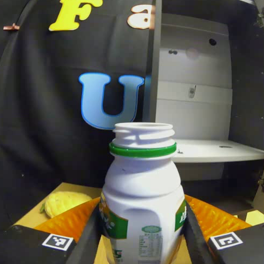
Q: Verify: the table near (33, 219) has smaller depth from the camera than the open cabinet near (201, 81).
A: Yes
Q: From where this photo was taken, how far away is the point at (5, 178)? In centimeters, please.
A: 79.8 centimeters.
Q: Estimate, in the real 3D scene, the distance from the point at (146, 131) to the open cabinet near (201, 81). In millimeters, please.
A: 657 millimeters or so.
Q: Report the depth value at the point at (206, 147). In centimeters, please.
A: Close to 50.2 centimeters.
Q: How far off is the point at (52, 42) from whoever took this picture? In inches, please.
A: Depth: 29.5 inches.
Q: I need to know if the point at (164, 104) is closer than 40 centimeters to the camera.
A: No
